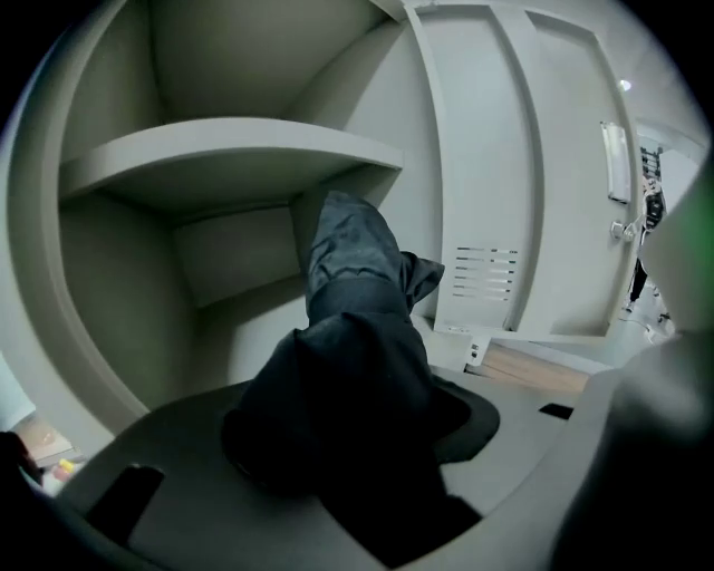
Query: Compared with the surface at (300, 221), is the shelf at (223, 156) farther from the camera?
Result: No
